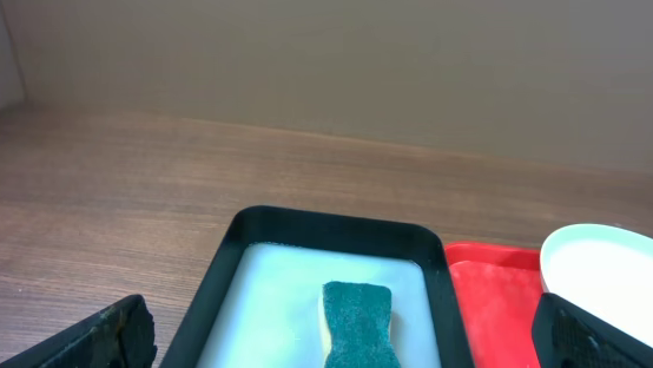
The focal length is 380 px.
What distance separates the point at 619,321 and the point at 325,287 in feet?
0.857

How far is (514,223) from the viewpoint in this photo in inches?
17.65

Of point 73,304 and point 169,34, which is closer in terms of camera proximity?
point 73,304

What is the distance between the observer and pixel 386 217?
434 millimetres

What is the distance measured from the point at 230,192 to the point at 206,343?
20.7 centimetres

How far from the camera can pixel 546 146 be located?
1.968 feet

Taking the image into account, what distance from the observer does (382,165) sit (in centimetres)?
54.6

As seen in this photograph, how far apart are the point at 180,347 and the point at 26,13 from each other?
0.589 meters

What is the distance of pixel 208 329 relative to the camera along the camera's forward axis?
28.0 cm

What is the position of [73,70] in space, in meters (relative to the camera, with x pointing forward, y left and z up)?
(0.604, 0.391, 0.177)

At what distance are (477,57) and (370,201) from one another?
10.71 inches

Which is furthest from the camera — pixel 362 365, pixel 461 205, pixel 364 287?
pixel 461 205

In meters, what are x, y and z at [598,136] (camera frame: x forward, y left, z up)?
(0.583, -0.432, 0.076)

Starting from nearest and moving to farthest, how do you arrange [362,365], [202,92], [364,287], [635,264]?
[362,365] < [364,287] < [635,264] < [202,92]

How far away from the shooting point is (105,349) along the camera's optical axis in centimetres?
8.1

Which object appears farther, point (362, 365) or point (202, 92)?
point (202, 92)

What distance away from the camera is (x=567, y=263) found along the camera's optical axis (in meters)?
0.364

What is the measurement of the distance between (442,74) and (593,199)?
0.276m

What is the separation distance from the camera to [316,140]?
1.961 ft

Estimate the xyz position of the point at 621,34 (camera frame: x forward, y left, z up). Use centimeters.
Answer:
(50.4, -40.9, 20.7)

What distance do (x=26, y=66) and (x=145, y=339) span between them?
697mm

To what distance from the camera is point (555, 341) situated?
0.084 meters
